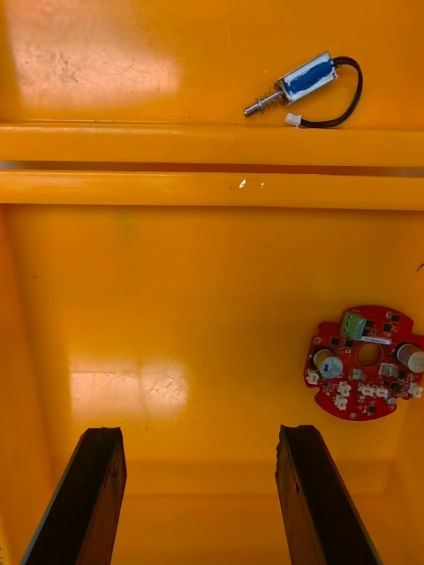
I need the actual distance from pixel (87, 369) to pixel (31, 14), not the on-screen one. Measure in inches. 9.0 inches
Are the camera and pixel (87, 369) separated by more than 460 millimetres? nope
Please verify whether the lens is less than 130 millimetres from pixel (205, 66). nope
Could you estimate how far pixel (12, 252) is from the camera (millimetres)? 231 millimetres
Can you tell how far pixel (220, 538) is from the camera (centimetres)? 28.7 centimetres
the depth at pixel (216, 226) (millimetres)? 227 millimetres
